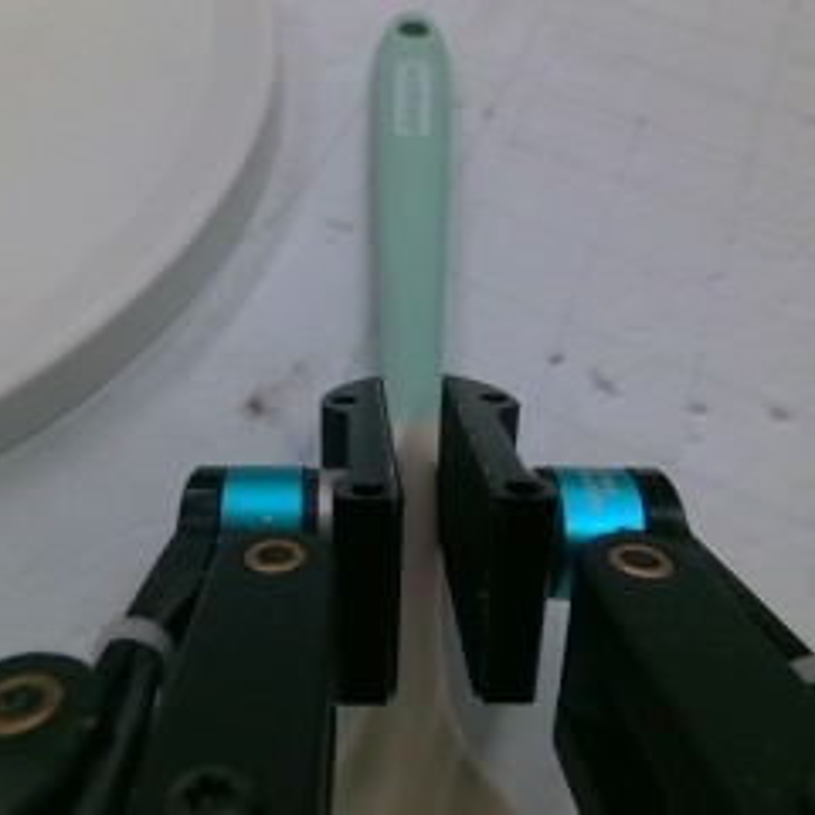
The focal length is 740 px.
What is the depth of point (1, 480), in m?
0.11
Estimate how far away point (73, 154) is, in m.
0.13
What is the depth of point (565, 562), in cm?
7.5
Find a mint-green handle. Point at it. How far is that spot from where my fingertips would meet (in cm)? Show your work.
Where the fingertips would meet: pixel (402, 456), depth ≈ 11.4 cm
Mint-green handle: pixel (412, 66), depth ≈ 16.0 cm
Ahead = object depth − fingertip depth = 16.0 − 11.4 = 4.6 cm
Right of the fingertips ≈ 0.6 cm
Down from the fingertips ≈ -8.2 cm
Straight-line distance = √(ahead² + right² + down²) = √(4.6² + 0.6² + (-8.2)²) = 9.4 cm
